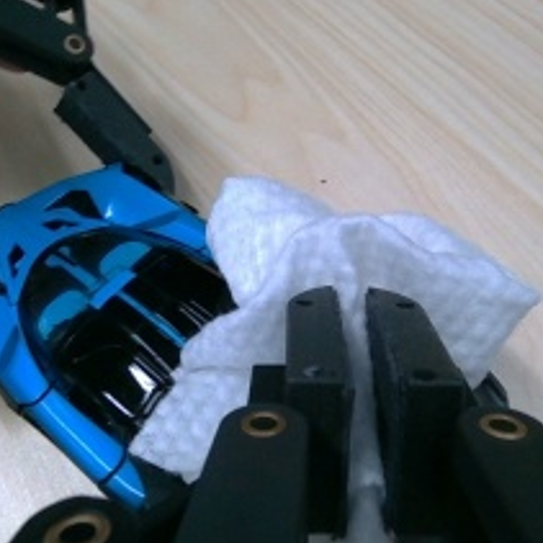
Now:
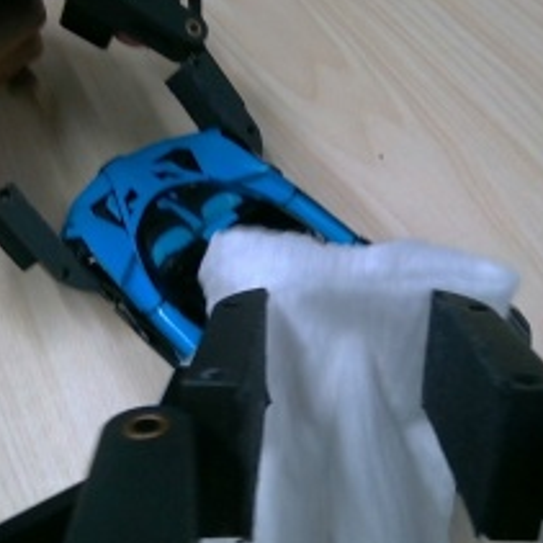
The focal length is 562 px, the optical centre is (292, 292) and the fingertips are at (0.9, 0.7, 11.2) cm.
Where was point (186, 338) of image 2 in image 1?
[75, 435]
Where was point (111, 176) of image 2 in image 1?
out of view
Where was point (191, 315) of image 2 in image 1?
[80, 404]
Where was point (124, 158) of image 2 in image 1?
[13, 206]
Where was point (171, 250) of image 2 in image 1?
[60, 320]
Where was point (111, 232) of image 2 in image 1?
out of view
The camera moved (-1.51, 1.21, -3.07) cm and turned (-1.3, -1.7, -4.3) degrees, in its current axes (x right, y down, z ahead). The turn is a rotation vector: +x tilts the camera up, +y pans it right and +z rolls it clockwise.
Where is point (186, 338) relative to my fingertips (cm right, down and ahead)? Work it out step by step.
Same point in image 1: (75, 435)
Lens distortion: small
With the camera's turn undone = (75, 435) rotated by (1.3, 1.7, 4.3) degrees = (86, 404)
Parallax in x = 86 − 186 = -100 px
Pixels from centre = 86 − 292 = -206 px
Depth = (focal length × move right − pixels from centre × move ahead) ÷ parallax = (562 × (-1.51) − (-206) × (-3.07)) ÷ (-100) = (-848.62 − 632.42) ÷ (-100) = -1481.04 ÷ (-100) = 14.8 cm
Right of the camera = (x − centre x) × depth ÷ focal length = (186 − 292) × 14.8 ÷ 562 = -2.8 cm
Down from the camera = (y − centre y) × depth ÷ focal length = (338 − 292) × 14.8 ÷ 562 = 1.2 cm
Offset = (right, down, depth) − fingertips = (-2.8, 1.2, 14.8) − (0.9, 0.7, 11.2) = (-3.7, 0.5, 3.6) cm
Between the fingers? no
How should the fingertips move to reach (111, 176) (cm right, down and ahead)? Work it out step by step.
Same point in image 1: out of view, so can't triangulate
Depth ≈ 18.4 cm
Right of the camera = (x − centre x) × depth ÷ focal length = (111 − 292) × 18.4 ÷ 562 = -5.9 cm
Down from the camera = (y − centre y) × depth ÷ focal length = (176 − 292) × 18.4 ÷ 562 = -3.8 cm
Offset = (right, down, depth) − fingertips = (-5.9, -3.8, 18.4) − (0.9, 0.7, 11.2) = (-6.8, -4.5, 7.2) cm
Between the fingers? no
